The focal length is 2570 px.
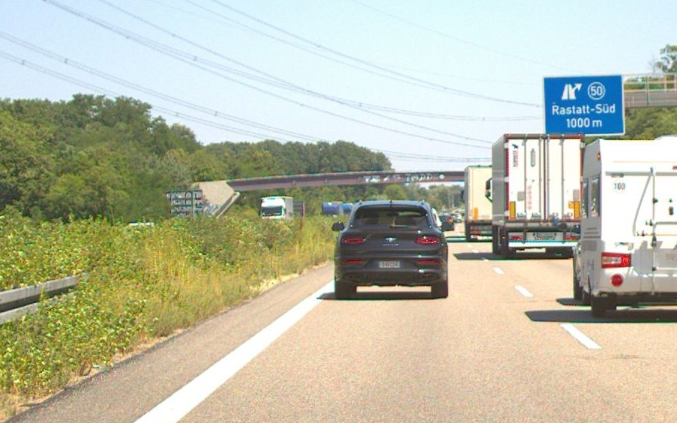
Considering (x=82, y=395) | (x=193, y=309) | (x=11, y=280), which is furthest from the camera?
(x=193, y=309)

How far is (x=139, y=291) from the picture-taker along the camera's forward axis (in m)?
30.8

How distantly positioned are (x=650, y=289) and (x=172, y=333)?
674 cm

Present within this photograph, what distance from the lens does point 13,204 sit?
92.4 ft

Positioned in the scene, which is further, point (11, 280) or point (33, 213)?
point (33, 213)

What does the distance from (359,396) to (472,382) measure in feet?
5.41

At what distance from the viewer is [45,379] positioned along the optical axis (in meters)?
21.3

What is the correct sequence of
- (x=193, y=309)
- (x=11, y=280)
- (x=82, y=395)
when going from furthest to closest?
(x=193, y=309) > (x=11, y=280) > (x=82, y=395)

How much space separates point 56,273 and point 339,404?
22.2 feet

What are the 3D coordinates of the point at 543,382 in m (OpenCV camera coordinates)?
(1.78, 1.48, 22.32)

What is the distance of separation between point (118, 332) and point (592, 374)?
4.90 metres

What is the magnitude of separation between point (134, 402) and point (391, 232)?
2290 centimetres

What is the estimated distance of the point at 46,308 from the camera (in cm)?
2365

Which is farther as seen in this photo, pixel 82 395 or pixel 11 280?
pixel 11 280

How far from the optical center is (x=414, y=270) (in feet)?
140

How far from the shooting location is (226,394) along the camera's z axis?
21239mm

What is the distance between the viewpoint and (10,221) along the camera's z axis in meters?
27.2

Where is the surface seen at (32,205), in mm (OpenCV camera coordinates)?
(-3482, -69, 29455)

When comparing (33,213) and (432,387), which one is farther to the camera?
(33,213)

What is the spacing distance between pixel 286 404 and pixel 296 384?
2303 millimetres

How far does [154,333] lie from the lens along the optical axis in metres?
28.0

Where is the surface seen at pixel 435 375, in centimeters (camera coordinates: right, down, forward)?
(89, 149, 2355)

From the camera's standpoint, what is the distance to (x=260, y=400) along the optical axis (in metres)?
20.3
